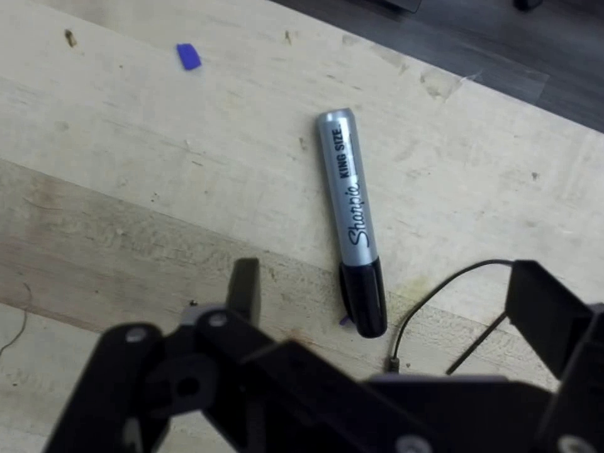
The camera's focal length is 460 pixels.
Tell me the distance between the camera and the smooth barrel. Answer in cm. Number only.
=> 25.8
Before I do anything, I need to know how wide the smooth barrel is. Answer in cm. Number only.
=> 2.1
wondering how long the smooth barrel is
Answer in cm. Number only.
=> 13.8
The black marker — how wide is it in reality, in cm? Number only.
=> 2.0
distance the black marker at (353, 223) and the smooth barrel at (347, 189)
Answer in cm. Number only.
=> 2.0
How far is the tabletop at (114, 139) to the glossy plastic cap at (363, 298), in cm? Number only.
=> 17.5
